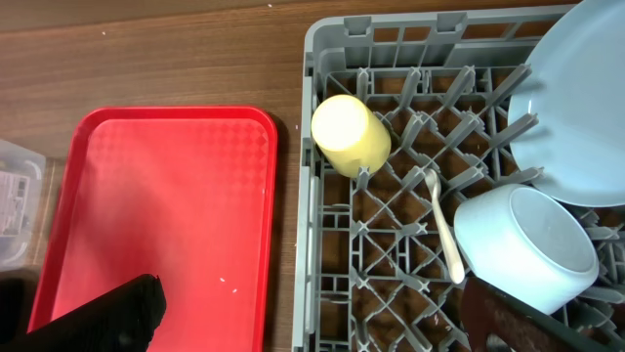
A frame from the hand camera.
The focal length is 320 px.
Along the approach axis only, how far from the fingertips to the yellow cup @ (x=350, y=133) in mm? 219mm.
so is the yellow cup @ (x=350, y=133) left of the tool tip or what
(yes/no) No.
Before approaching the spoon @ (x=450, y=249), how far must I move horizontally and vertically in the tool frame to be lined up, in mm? Right 123mm and down 104mm.
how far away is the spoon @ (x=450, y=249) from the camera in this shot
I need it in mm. 277mm.
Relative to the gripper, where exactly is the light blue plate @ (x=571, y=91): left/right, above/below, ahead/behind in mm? Right 254mm, up 18mm and forward 242mm.
